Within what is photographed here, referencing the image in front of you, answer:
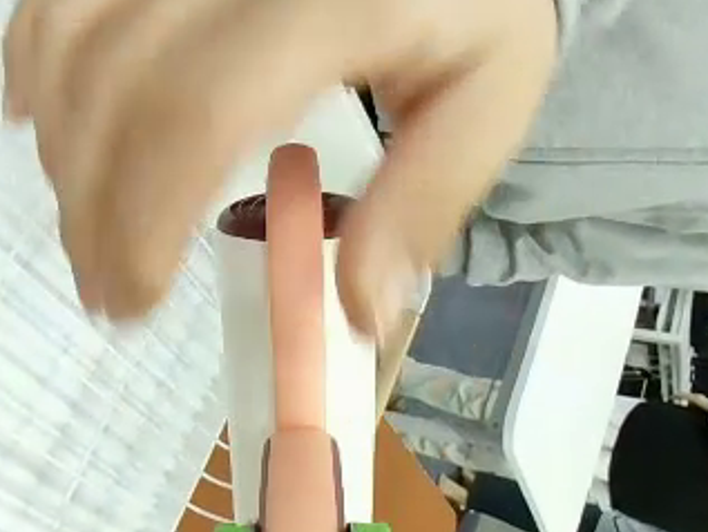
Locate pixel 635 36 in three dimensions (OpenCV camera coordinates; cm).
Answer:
(18.9, -15.6, 51.0)

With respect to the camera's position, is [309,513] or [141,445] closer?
[309,513]

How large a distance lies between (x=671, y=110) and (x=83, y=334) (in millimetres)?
418

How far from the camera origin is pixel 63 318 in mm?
461

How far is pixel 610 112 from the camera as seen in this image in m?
0.55

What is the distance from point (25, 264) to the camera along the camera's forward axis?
0.43 m

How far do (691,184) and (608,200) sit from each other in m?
0.07

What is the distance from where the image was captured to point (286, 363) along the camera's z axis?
0.16 metres

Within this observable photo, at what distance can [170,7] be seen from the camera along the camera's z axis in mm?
171

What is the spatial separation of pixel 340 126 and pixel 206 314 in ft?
0.65

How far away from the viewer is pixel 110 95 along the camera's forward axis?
16.9 cm

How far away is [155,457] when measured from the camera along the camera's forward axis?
1.751 feet

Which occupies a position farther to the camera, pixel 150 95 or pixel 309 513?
pixel 150 95

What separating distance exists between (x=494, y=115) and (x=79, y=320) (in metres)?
0.35

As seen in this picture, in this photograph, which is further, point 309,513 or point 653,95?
point 653,95

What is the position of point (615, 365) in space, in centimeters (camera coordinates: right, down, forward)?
(54.4, 19.6, 161.4)

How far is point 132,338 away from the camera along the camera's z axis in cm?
51.2

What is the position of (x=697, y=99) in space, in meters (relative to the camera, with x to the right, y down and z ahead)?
(0.237, -0.118, 0.519)

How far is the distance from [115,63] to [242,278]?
2.17 inches

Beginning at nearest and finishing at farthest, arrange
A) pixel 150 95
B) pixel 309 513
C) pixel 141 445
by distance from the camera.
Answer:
pixel 309 513, pixel 150 95, pixel 141 445

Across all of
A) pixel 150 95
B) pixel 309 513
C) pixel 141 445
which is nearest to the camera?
pixel 309 513

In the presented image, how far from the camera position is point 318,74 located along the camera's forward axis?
171 mm

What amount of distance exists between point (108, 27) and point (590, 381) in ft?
4.50
